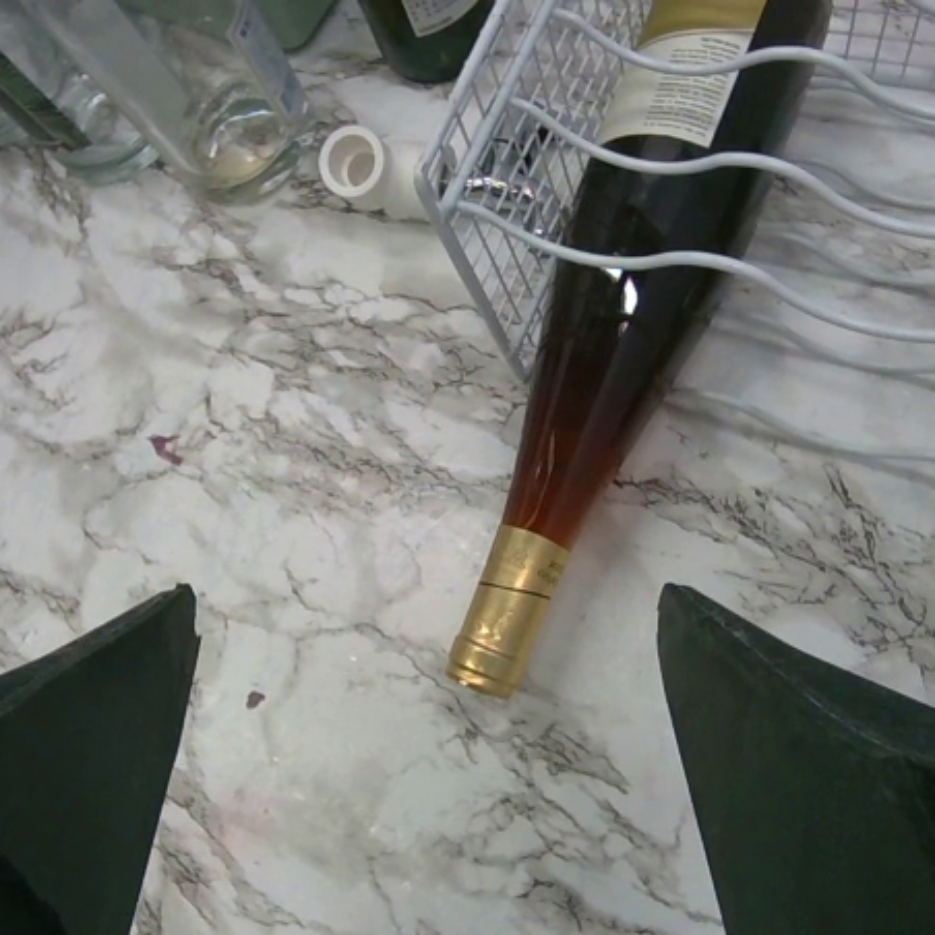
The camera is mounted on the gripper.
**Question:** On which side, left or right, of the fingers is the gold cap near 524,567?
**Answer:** Right

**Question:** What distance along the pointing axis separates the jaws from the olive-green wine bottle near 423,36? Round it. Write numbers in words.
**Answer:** Thirty-eight centimetres

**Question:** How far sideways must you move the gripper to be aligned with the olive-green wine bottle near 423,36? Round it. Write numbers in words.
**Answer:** Left by one centimetre

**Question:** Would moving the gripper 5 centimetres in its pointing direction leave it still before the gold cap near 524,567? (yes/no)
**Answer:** Yes

